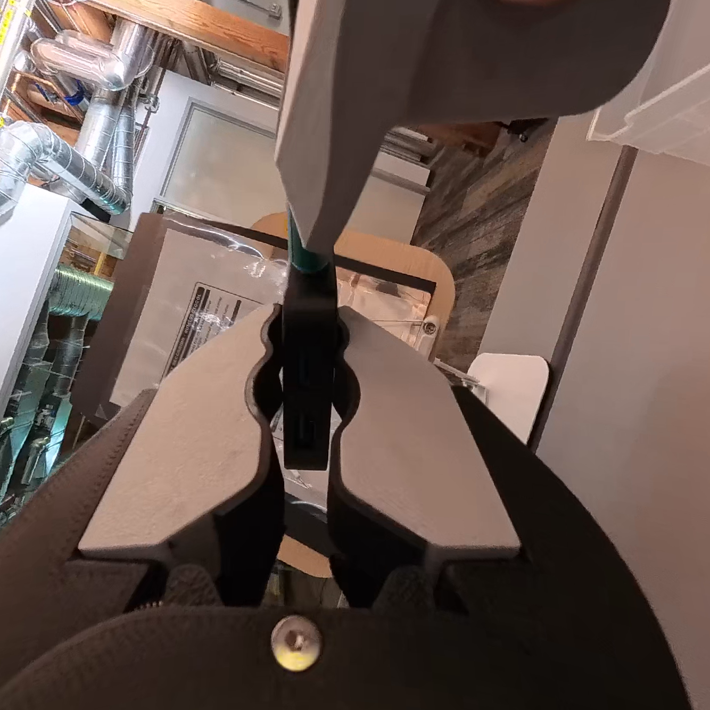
Which would the camera see as farther away: point (661, 249) or point (517, 563)? Tell me briefly. -> Probably point (661, 249).
Which would the camera see as farther away: point (189, 319) or point (600, 429)? Tell me briefly. -> Probably point (189, 319).
Which would the camera see as farther away: point (527, 94) or point (27, 443)? Tell me briefly. -> Probably point (27, 443).
